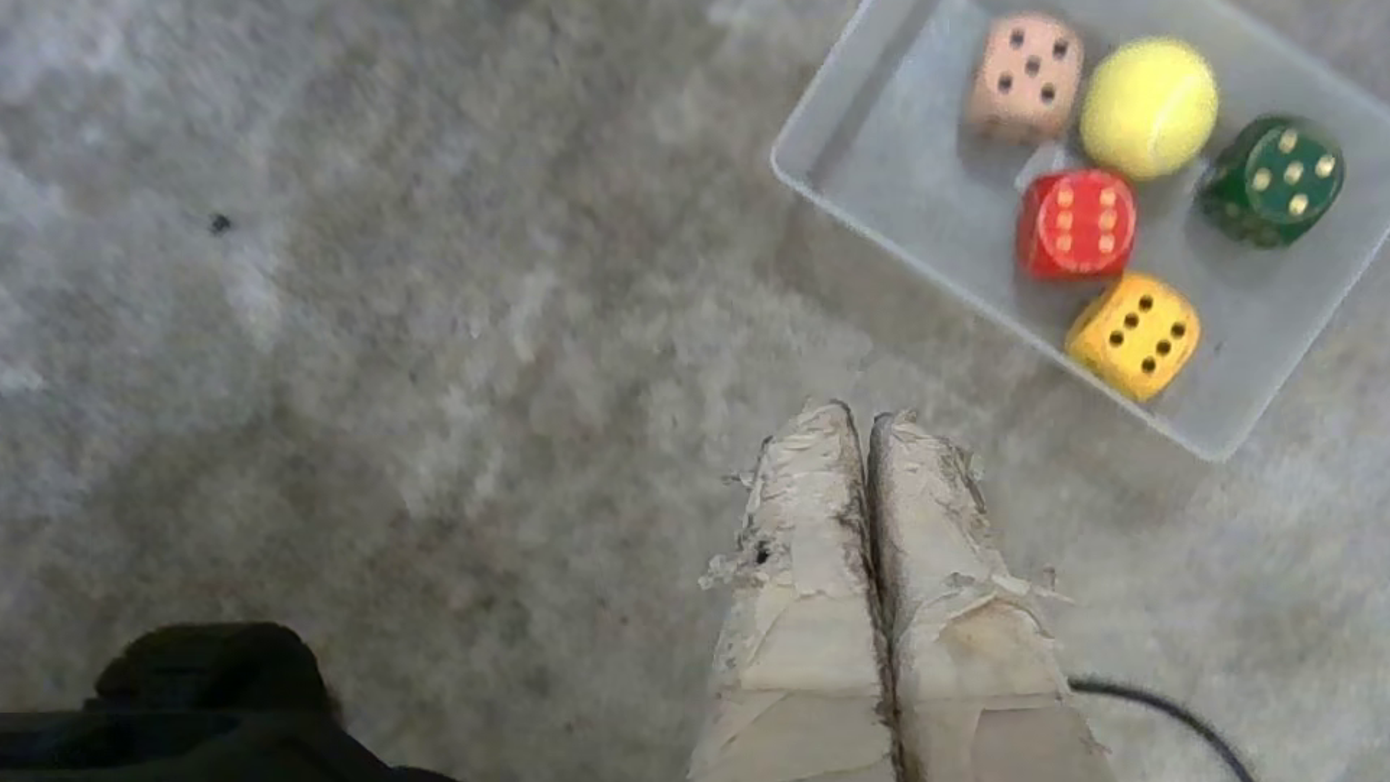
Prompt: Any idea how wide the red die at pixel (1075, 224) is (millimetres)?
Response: 56 millimeters

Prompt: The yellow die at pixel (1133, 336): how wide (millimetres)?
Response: 53 millimeters

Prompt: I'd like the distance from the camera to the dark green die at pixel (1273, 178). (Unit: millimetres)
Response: 440 millimeters

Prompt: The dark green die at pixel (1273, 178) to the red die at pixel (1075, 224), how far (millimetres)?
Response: 95 millimeters

